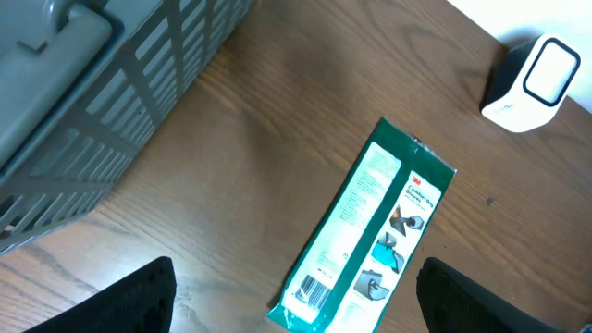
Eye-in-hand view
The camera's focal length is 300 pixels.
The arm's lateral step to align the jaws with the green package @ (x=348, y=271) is 2.5 inches right.
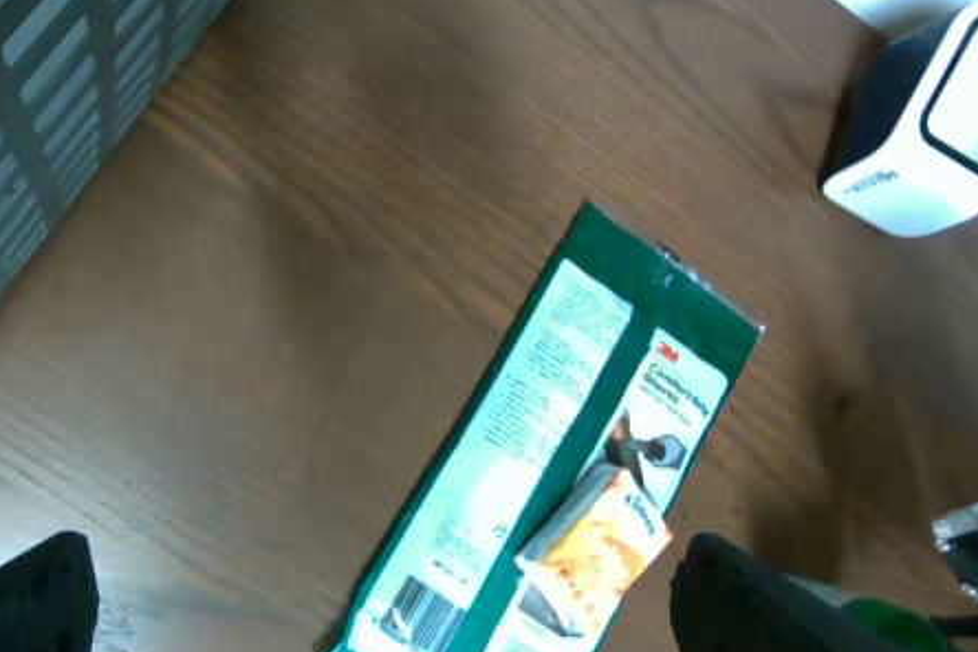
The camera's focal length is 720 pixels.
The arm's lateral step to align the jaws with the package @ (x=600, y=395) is 4.7 inches right.
